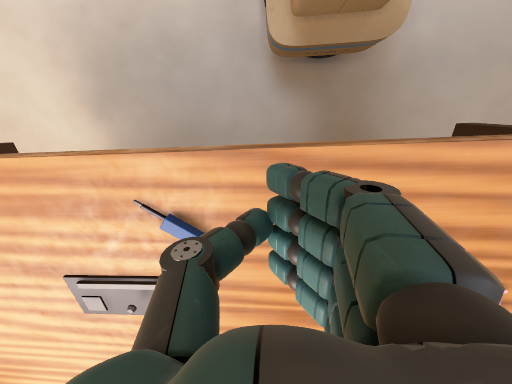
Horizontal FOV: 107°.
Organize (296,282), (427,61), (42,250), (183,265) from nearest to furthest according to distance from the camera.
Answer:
(183,265) → (296,282) → (42,250) → (427,61)

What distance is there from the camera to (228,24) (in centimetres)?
86.4

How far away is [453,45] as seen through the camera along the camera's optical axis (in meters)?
0.847

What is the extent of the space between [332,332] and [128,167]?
369 millimetres

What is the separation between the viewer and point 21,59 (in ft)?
3.183

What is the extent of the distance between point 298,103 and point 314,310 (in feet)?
3.332

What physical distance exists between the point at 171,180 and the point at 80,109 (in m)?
1.178

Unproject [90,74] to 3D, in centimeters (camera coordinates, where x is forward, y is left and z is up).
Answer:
(97.9, 85.6, 60.8)

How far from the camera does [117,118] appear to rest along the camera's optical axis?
1.060m

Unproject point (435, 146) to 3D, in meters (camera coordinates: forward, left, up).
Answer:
(0.287, -0.273, 0.069)

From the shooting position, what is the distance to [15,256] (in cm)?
43.5

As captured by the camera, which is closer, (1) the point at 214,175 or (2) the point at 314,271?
(2) the point at 314,271

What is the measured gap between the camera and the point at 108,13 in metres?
0.874

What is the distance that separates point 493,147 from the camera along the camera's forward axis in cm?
28.3

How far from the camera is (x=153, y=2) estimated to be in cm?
84.8

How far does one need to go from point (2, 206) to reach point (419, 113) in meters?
1.524

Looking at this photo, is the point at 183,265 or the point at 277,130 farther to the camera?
the point at 277,130

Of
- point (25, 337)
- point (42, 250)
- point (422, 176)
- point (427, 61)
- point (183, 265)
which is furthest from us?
point (427, 61)

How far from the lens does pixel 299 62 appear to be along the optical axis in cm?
90.6

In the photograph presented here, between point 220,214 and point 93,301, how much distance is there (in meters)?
0.414

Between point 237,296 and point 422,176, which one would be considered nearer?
point 422,176

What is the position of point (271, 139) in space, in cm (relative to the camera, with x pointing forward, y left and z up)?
(105.7, -8.7, 29.3)

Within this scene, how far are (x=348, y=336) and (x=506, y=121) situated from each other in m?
1.569
